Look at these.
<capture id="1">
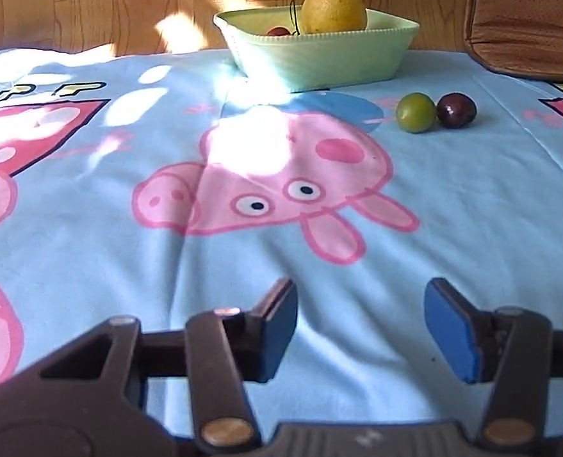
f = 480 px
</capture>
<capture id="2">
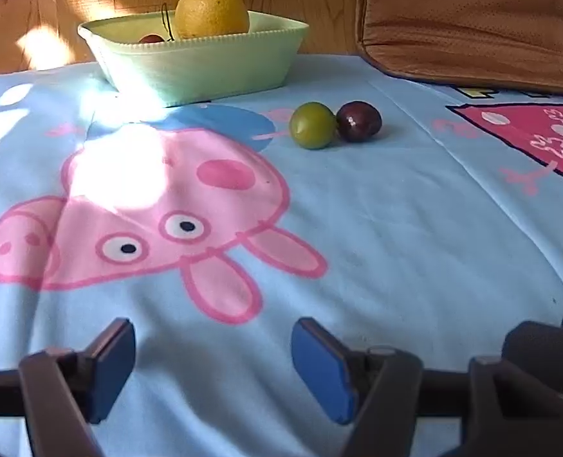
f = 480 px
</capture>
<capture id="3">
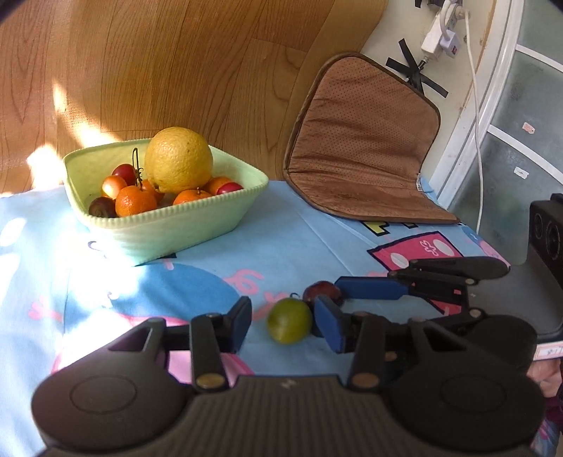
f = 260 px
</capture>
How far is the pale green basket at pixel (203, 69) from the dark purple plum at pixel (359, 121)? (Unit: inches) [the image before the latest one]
Approximately 4.9 inches.
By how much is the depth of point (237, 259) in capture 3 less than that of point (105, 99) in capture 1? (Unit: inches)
7.7 inches.
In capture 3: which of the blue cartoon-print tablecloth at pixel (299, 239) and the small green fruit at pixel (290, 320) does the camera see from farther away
The blue cartoon-print tablecloth.
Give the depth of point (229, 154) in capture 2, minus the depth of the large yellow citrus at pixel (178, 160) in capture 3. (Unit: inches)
3.5 inches.
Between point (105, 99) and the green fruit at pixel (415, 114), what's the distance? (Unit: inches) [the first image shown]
Approximately 11.0 inches.
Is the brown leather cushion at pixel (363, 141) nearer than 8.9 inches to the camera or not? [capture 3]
No.
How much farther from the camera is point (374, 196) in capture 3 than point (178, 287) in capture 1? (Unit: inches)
7.9 inches.
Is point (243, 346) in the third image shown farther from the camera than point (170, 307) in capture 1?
No.
